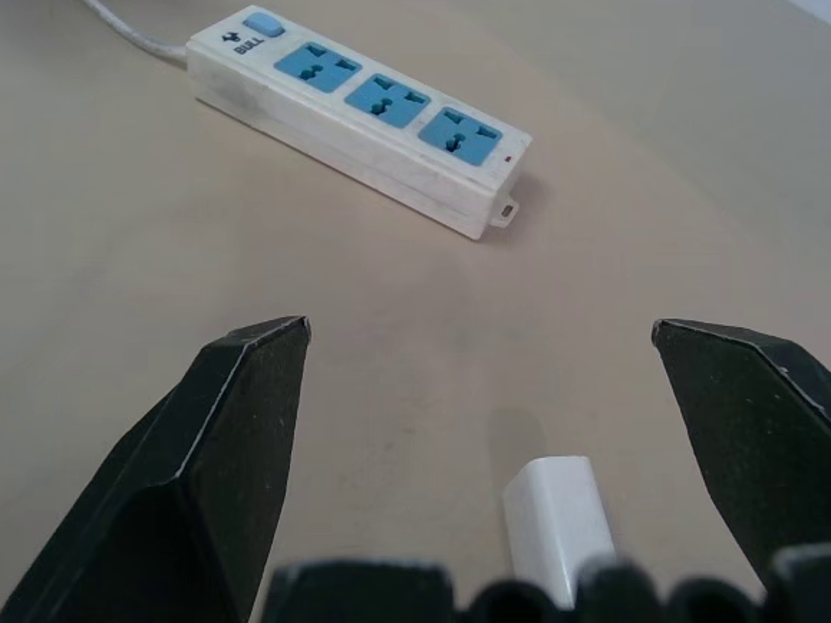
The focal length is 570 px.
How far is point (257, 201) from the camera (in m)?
0.260
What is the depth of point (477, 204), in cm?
24.9
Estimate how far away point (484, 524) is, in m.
0.190
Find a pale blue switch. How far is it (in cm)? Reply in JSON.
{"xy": [260, 22], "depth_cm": 27.4}
